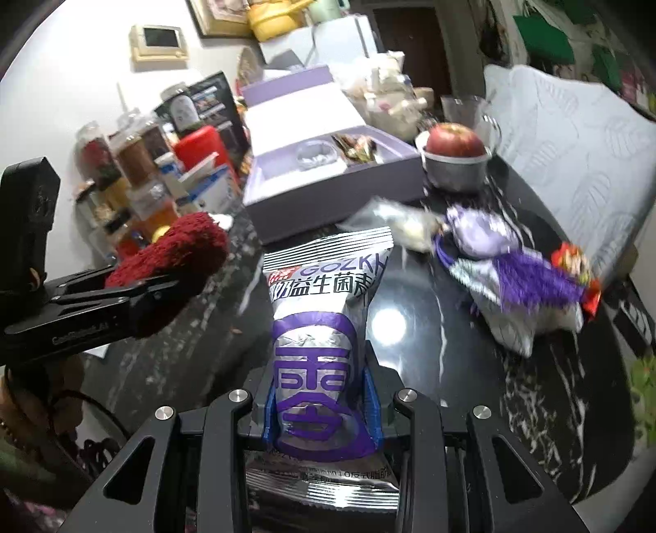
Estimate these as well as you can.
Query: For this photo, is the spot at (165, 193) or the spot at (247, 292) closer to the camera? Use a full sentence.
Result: Of the spot at (165, 193) and the spot at (247, 292), the lower depth value goes to the spot at (247, 292).
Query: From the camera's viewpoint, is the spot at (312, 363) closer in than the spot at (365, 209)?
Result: Yes
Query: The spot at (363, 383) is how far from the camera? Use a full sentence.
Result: The spot at (363, 383) is at a depth of 9.0 centimetres.
